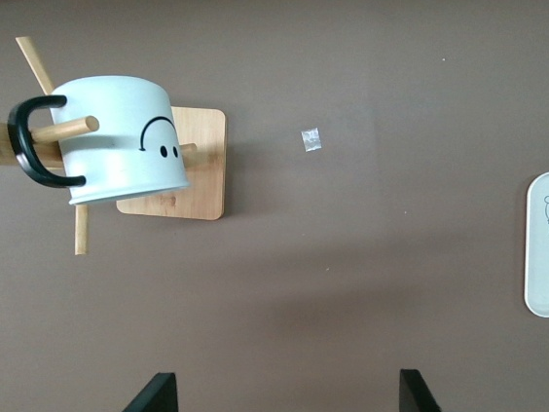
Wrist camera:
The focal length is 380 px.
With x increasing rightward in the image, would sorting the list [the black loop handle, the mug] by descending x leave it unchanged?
No.
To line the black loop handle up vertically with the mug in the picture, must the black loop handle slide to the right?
Yes.
